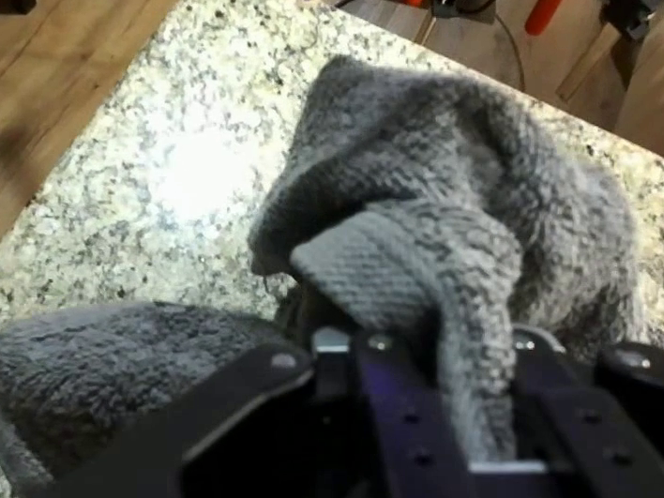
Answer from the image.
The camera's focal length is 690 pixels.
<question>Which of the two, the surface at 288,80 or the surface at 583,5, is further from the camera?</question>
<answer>I think the surface at 583,5.</answer>
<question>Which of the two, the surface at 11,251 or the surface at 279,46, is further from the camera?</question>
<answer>I think the surface at 279,46.</answer>
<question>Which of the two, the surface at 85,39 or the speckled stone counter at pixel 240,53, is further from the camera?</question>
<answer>I think the surface at 85,39.</answer>
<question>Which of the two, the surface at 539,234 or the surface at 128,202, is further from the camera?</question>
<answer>I think the surface at 128,202.</answer>
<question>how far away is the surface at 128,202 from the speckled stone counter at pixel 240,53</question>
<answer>They're about 13.9 cm apart.</answer>
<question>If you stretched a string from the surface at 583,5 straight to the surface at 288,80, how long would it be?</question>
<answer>Around 148.4 cm, point to point.</answer>
